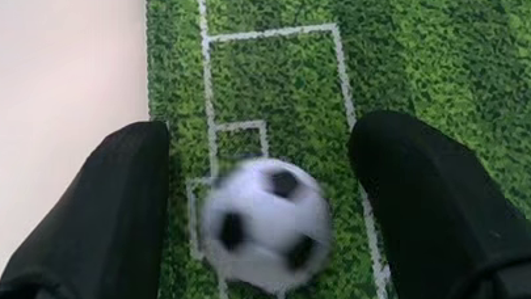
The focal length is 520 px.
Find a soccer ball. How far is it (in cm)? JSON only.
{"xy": [266, 220], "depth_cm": 8.6}
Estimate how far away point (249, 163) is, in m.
0.097
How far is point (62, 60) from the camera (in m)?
0.119
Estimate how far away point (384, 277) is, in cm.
9.4
